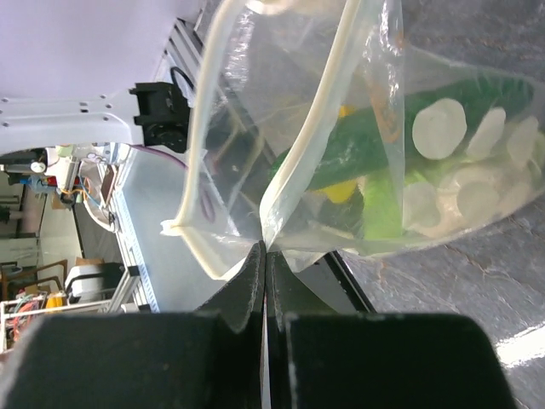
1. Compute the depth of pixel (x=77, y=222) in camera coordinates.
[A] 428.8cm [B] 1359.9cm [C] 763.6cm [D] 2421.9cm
[A]
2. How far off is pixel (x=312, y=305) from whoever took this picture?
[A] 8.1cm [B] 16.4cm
[A]
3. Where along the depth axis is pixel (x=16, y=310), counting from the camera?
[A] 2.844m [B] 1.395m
[A]
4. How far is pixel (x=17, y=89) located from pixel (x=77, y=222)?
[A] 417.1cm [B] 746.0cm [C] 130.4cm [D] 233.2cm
[A]
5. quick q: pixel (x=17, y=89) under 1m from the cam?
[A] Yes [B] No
[A]
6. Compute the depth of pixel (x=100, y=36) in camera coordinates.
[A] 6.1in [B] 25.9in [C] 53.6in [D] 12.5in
[B]
